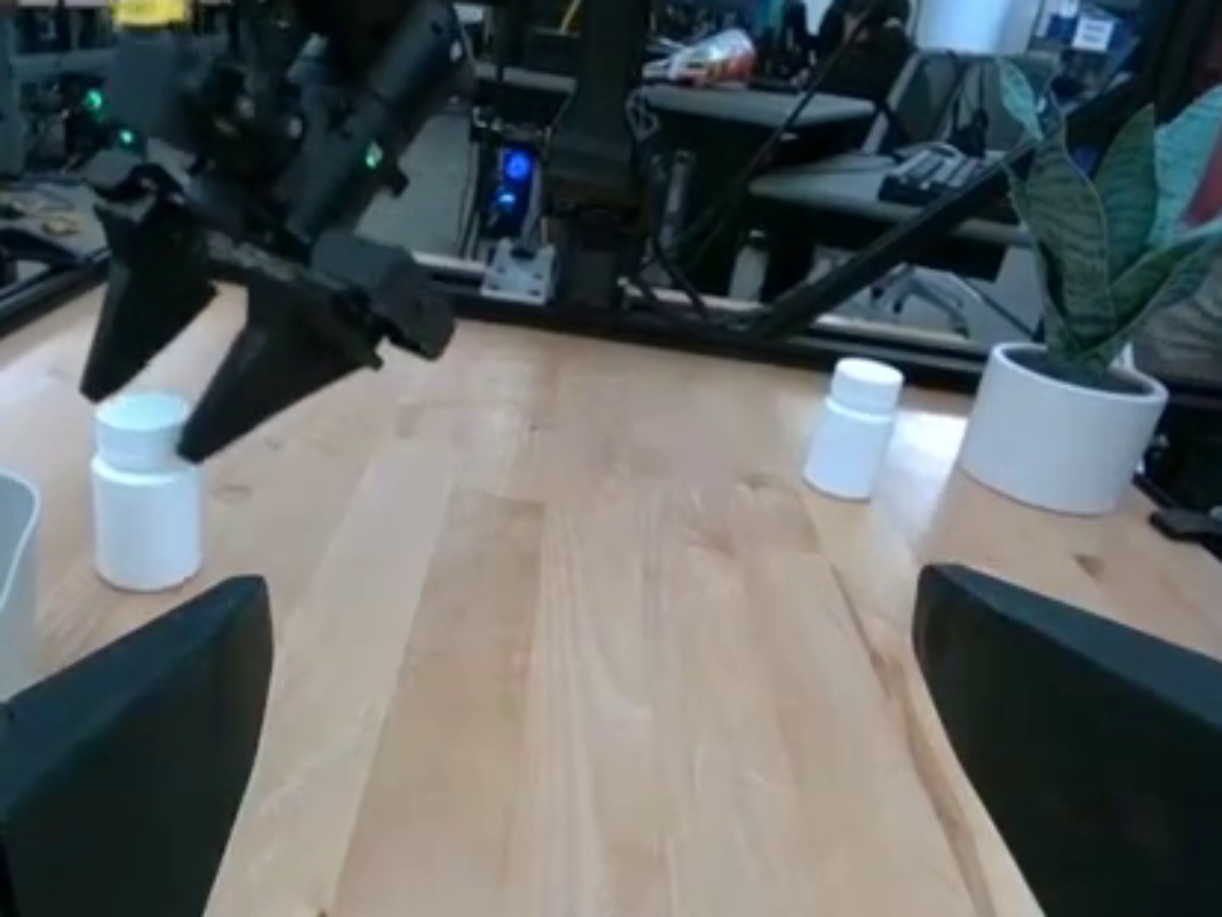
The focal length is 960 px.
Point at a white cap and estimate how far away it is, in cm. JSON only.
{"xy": [140, 418], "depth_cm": 35.9}
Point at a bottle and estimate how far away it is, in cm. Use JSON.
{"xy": [146, 483], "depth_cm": 36.3}
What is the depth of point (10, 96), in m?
4.434
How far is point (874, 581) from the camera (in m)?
0.467
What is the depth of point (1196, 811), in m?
0.069
